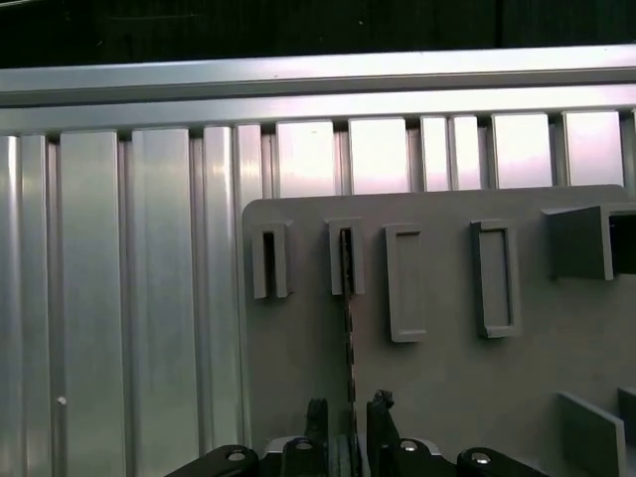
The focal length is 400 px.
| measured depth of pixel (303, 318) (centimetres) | 20.6 |
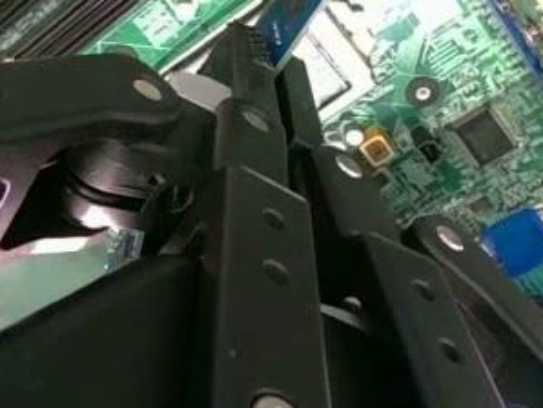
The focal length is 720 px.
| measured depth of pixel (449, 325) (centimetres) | 9.6 |
